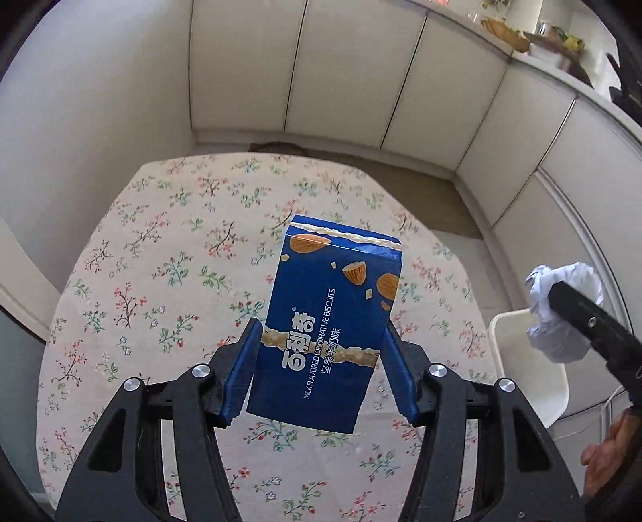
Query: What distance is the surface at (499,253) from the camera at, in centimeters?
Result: approximately 76.7 cm
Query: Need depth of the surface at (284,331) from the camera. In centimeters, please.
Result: approximately 10.7 cm
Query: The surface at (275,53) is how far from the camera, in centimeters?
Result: approximately 61.3 cm
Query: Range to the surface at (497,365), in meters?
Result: approximately 0.262 m
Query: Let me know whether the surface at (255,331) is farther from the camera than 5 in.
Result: nope
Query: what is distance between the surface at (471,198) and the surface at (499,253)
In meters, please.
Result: approximately 0.315 m
